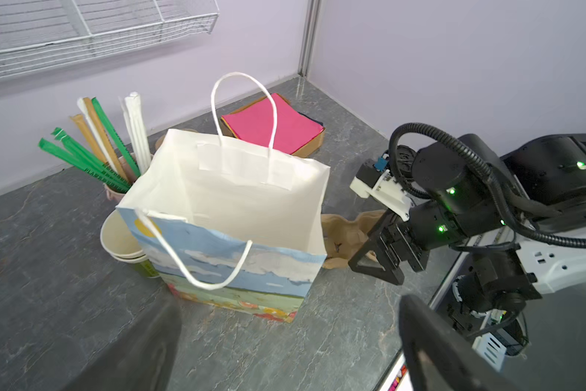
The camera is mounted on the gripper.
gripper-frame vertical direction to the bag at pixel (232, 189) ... down
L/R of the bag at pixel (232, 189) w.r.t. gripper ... left
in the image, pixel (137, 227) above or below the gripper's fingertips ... above
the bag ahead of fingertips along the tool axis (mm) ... 253
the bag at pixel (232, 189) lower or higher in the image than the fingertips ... higher
